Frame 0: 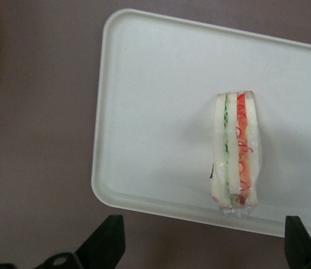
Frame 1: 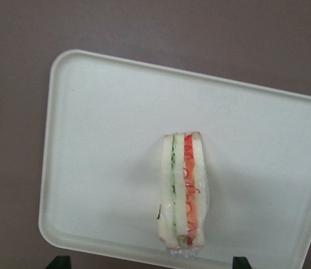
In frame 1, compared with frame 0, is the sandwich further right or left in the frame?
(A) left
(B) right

(A)

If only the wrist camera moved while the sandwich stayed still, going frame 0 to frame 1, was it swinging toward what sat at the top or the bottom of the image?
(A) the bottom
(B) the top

(B)

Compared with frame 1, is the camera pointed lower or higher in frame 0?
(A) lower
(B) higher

(A)

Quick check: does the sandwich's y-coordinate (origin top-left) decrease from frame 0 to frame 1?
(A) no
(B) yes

(A)

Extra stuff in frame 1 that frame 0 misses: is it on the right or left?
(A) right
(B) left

(A)

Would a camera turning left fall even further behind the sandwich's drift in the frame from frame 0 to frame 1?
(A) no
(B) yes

(A)

